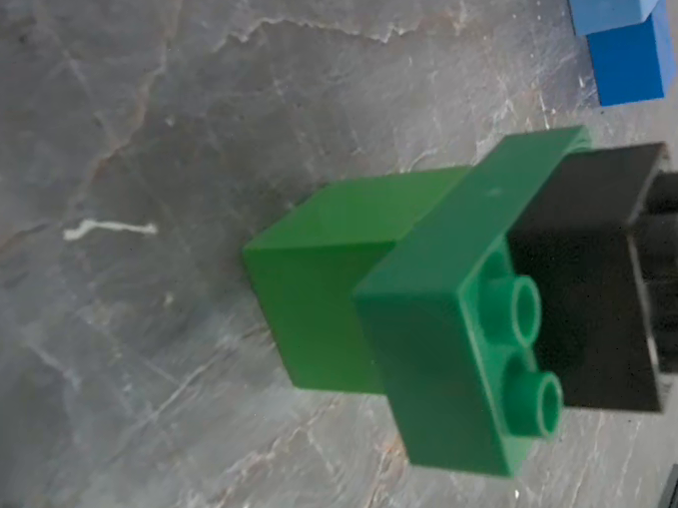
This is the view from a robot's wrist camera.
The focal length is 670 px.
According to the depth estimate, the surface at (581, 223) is 9.3 centimeters from the camera.
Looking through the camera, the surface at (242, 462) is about 13.5 centimeters away.
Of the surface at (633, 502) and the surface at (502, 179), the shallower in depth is the surface at (502, 179).
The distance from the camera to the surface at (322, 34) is 15.7 centimeters.
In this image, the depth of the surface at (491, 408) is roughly 9.4 centimeters.
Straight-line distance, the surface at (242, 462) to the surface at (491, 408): 5.9 centimeters.
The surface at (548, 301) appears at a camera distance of 9.9 centimeters.
